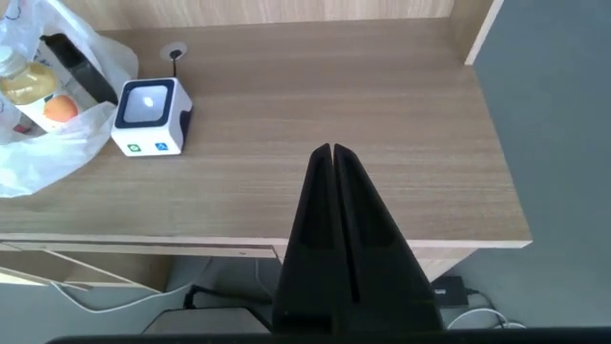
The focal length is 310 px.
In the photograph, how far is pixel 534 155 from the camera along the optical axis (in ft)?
4.24

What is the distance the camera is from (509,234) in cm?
41.4

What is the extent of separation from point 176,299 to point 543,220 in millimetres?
1349

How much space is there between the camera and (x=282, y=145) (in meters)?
0.49

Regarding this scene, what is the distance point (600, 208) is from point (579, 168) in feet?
0.58

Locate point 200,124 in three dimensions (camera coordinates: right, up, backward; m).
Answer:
(-0.175, 0.077, -0.522)

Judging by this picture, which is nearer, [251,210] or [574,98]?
[251,210]

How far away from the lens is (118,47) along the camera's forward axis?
596 millimetres

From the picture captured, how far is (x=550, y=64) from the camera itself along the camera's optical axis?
1.55 m

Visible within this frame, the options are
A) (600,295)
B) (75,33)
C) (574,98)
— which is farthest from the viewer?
(574,98)

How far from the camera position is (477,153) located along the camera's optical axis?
475 mm

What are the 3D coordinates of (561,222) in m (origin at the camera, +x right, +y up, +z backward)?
(0.953, -0.191, -1.142)

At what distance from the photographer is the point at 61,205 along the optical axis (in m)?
0.45

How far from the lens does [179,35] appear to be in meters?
0.66

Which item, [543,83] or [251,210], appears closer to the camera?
[251,210]

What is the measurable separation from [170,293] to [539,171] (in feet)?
4.87

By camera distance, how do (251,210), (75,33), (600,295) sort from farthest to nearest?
(600,295), (75,33), (251,210)

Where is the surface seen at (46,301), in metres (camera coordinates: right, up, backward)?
(-0.888, -0.451, -1.064)

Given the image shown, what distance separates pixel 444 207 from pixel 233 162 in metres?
0.31

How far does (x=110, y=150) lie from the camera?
503 millimetres

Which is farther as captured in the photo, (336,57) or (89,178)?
(336,57)

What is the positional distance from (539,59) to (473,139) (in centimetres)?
150.9

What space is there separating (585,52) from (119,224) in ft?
7.15
